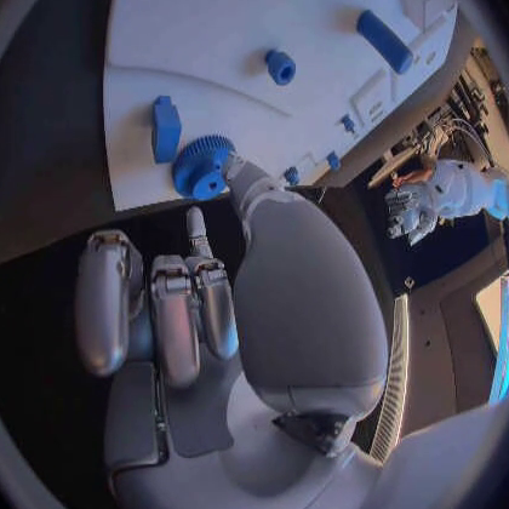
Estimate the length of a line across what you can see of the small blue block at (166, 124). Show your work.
Real size ≈ 3.1 cm
Endpoints: (166, 96), (166, 163)
Size in the image = 163 - 96 = 67 px
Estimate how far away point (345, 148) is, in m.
0.267
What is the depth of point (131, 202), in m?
0.130
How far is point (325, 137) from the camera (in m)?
0.200
